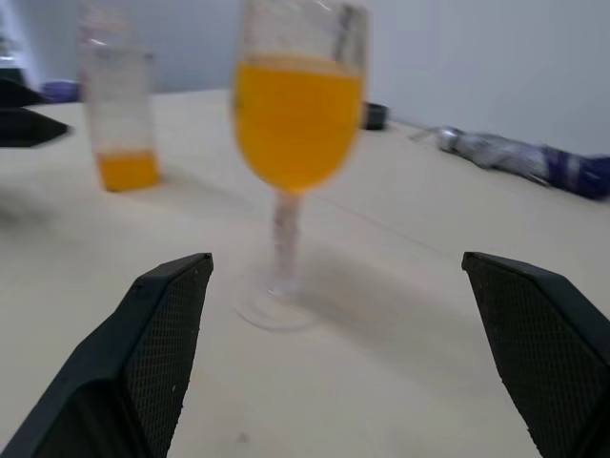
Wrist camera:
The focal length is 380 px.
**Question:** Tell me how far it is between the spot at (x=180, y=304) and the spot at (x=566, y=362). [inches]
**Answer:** 2.9 inches

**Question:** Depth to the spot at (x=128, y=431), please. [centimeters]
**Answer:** 6.0 centimeters

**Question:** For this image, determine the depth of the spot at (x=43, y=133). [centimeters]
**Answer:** 29.2 centimeters

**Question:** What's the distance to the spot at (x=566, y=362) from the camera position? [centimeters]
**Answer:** 6.4 centimeters

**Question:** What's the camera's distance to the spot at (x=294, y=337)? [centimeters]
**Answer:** 22.8 centimeters

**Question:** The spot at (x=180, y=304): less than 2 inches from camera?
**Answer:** no

